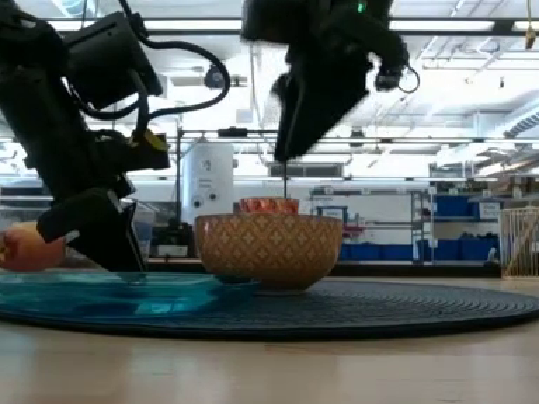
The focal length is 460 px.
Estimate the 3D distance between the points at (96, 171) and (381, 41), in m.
0.25
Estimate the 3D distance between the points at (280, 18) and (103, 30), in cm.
15.8
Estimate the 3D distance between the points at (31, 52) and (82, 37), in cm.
4.8
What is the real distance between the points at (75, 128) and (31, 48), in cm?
8.5
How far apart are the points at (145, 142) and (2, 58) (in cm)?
13.3
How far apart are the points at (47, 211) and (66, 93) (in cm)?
12.7
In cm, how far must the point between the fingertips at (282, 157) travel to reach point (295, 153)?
2.4
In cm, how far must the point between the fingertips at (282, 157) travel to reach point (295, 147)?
2.5
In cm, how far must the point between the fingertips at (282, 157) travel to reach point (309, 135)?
3.5
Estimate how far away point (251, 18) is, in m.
0.36
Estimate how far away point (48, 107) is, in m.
0.38
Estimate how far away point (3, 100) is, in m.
0.37
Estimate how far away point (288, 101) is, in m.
0.41
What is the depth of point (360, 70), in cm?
33.9
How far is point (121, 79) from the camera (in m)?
0.39
